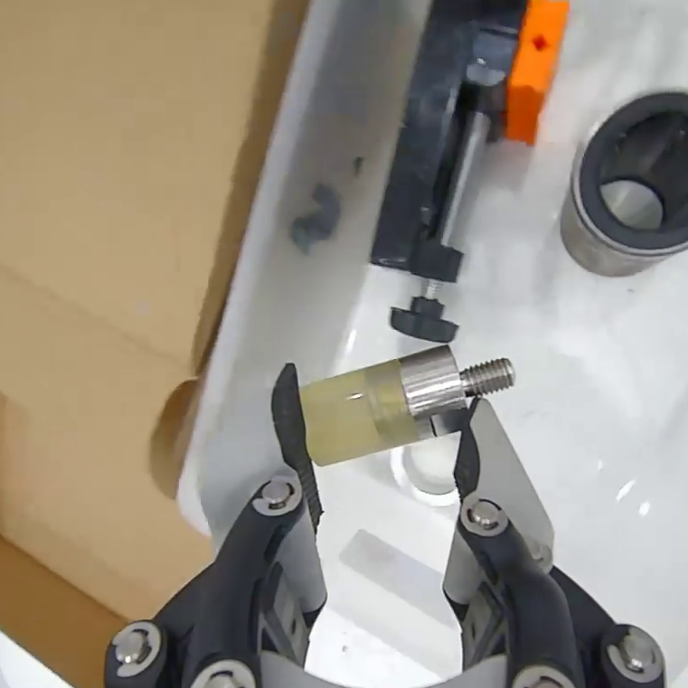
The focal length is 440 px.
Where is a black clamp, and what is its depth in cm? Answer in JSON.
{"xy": [422, 151], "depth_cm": 16.0}
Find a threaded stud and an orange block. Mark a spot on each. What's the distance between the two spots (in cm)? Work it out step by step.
Threaded stud: pixel (360, 414), depth ≈ 13.1 cm
Orange block: pixel (537, 80), depth ≈ 14.7 cm
Gap in the image plane ≈ 13.3 cm
Depth gap = 14.7 - 13.1 = 1.6 cm
Distance = √(gap in the image plane² + depth gap²) = √(13.3² + 1.6²) = 13.4 cm
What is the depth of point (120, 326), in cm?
23.4
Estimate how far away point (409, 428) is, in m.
0.132
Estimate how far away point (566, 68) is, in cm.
18.8
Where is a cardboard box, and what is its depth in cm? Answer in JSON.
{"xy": [44, 132], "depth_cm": 21.9}
